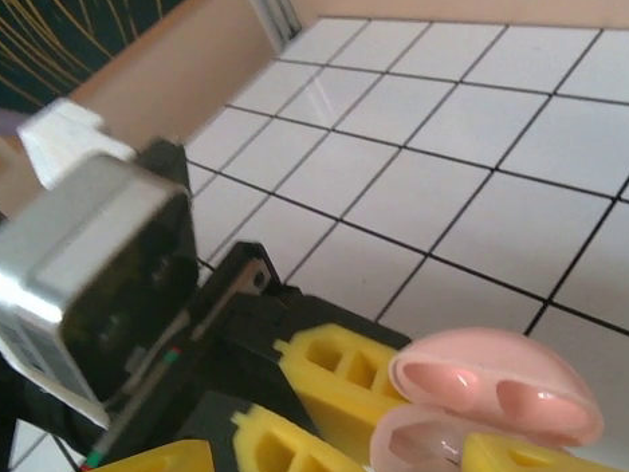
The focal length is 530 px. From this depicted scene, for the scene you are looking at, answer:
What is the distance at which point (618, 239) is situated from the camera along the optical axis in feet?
1.178

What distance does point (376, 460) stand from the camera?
0.387 feet

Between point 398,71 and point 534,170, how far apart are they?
9.27 inches

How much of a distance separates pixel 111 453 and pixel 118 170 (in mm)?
72

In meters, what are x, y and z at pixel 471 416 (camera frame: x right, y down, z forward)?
(0.037, 0.042, 0.121)

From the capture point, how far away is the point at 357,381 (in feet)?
0.468

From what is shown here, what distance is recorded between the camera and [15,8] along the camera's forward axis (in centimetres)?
60.2

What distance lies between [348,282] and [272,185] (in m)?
0.174

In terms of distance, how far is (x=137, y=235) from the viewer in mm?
103

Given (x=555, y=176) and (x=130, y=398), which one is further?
(x=555, y=176)

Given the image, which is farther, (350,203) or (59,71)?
(59,71)

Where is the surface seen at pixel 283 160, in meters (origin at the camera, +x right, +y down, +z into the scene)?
(-0.033, -0.082, 0.584)

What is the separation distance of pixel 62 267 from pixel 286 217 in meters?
0.423

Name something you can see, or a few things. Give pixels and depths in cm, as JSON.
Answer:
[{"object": "case", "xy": [424, 452], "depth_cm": 11.6}]

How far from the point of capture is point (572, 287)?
1.147 feet

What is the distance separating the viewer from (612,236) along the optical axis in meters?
0.362

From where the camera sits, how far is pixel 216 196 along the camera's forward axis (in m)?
0.590

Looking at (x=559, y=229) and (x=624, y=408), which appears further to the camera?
(x=559, y=229)
